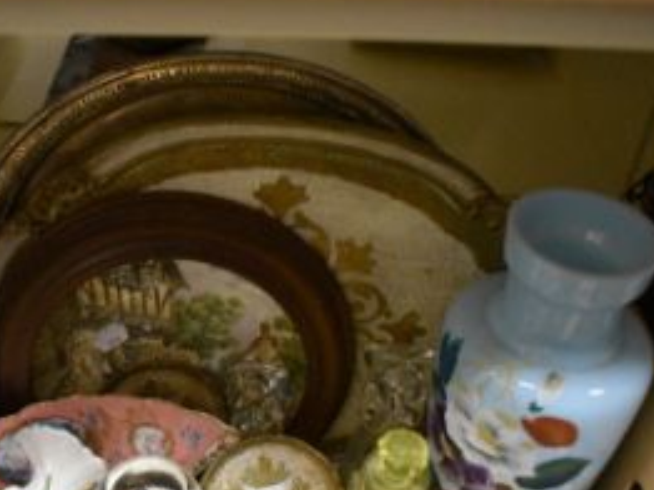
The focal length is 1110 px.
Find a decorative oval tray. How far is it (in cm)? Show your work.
Location: (310, 193)
Endpoints: (36, 183), (495, 238)
Size in pixels = √((495 - 36)² + (238 - 183)²) = 462 px
Physical size ≈ 29.4 cm
Depth = focal length · physical size / size in pixels = 1110 · 29.4 / 462 = 70.6 cm
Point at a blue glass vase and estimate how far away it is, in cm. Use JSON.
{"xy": [542, 363], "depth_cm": 61.6}
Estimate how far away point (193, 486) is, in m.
0.743
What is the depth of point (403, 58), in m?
0.826
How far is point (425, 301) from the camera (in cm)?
74.2
